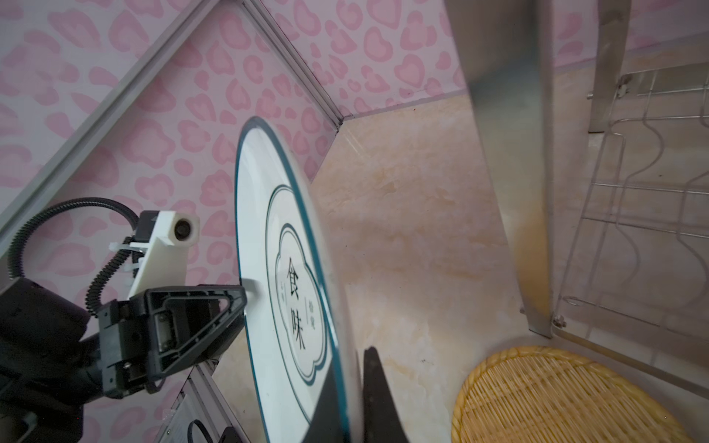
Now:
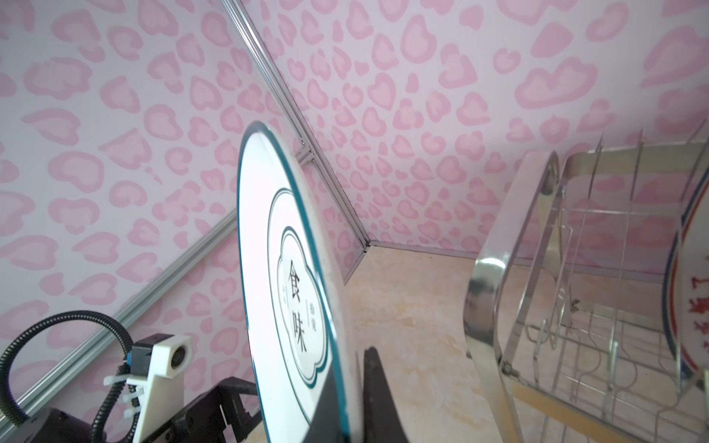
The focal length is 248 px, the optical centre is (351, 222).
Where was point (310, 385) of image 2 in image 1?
moved
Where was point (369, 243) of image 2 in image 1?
[342, 120]
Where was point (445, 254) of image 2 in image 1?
[433, 100]
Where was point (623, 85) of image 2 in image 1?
out of view
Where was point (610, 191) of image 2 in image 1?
out of view
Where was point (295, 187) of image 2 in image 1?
moved
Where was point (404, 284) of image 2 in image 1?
[384, 149]
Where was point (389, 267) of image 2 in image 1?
[365, 136]
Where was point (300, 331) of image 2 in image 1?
moved
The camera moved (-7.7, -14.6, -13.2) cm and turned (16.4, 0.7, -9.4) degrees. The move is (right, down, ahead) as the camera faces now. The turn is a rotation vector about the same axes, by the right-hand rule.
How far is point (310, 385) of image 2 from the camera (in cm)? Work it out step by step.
Match in image 1: it moved, so can't triangulate
Estimated depth ≈ 14.8 cm
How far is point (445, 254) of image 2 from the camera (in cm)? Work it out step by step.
Match in image 1: (433, 100)
Lens distortion: small, but non-square pixels can throw off triangulation
Estimated depth ≈ 74.6 cm
